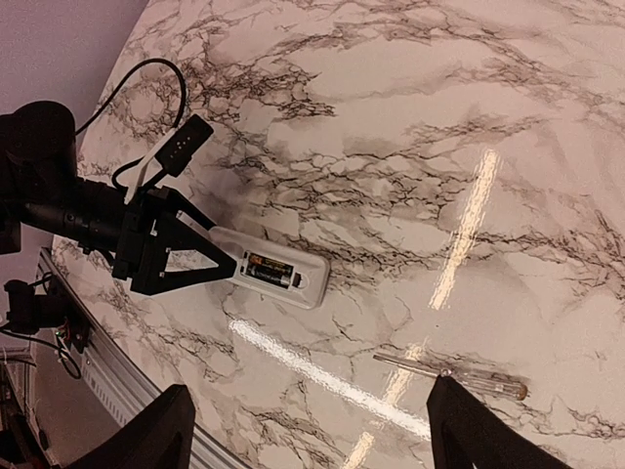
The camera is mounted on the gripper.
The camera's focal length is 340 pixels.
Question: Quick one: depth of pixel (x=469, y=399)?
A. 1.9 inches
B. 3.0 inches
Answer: B

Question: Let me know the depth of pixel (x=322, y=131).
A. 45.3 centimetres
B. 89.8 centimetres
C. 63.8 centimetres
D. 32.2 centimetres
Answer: D

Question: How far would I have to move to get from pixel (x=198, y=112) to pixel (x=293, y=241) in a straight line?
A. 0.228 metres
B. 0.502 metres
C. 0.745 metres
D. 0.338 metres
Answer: A

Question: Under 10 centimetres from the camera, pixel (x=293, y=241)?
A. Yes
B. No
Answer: B

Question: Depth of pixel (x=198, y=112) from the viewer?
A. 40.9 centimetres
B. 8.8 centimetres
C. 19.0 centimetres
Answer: A

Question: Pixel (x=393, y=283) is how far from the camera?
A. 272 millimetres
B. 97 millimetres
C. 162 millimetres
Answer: A

